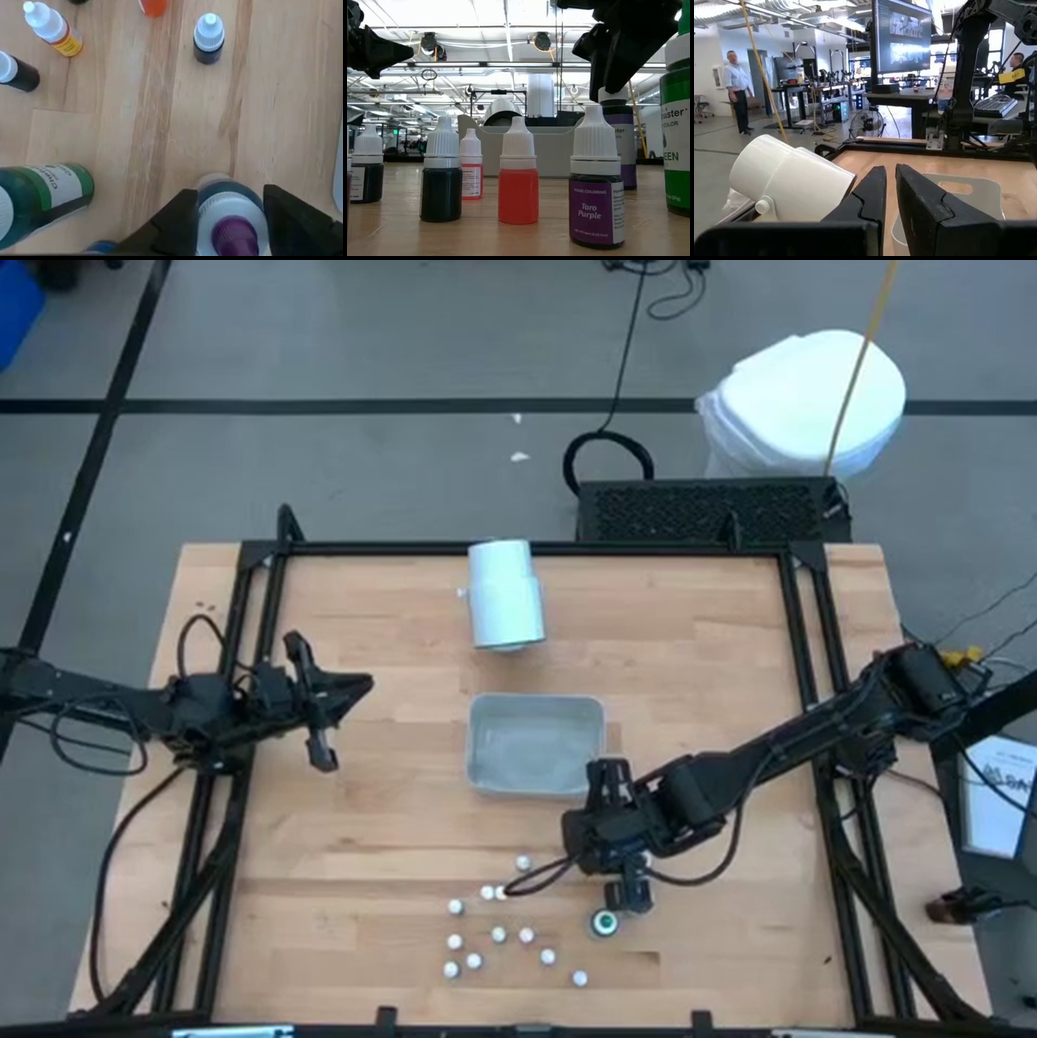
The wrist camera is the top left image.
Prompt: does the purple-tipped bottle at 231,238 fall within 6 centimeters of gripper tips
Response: yes

